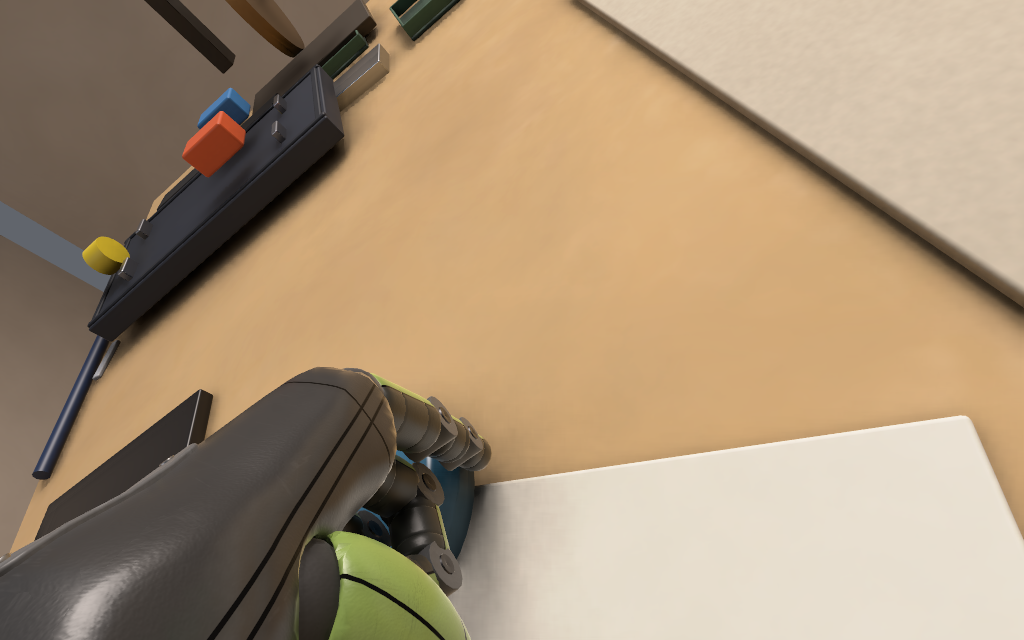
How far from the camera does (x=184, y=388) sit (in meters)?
0.454

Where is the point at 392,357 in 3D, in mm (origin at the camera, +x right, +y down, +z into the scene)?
(-68, 21, 316)

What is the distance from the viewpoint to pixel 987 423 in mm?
148

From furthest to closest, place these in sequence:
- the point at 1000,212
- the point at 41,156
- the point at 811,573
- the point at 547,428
the point at 41,156
the point at 547,428
the point at 1000,212
the point at 811,573

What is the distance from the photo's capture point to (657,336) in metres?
0.222

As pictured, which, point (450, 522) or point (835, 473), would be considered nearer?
point (835, 473)

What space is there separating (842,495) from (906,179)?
11.3 cm

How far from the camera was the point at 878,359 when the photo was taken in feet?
0.563

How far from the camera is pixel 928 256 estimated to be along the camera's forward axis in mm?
180

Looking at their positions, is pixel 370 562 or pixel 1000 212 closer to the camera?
pixel 370 562

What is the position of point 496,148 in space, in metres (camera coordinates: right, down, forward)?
(-0.011, -0.118, 0.382)

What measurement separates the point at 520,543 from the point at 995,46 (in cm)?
24.6

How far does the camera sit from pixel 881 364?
17.0 cm

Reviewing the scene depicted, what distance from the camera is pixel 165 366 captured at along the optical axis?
504 millimetres

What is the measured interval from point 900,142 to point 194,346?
519mm

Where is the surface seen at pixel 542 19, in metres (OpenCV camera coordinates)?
(0.025, -0.248, 0.459)

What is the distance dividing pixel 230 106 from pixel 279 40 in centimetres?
16.3

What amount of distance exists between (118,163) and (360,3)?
144.5cm

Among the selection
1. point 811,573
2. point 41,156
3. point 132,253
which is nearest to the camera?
point 811,573

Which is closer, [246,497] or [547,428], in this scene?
[246,497]

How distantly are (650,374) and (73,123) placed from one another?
6.928 feet

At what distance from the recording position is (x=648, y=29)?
0.339 m

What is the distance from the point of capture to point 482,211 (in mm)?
348
